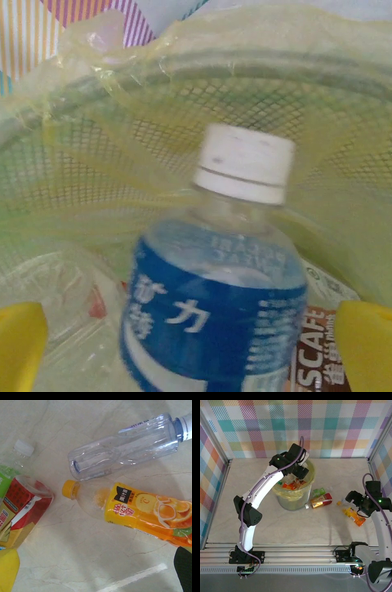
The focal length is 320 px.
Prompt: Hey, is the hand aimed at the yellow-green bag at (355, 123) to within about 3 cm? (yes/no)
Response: no

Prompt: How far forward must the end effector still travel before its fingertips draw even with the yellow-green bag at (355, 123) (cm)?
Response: around 2.4 cm

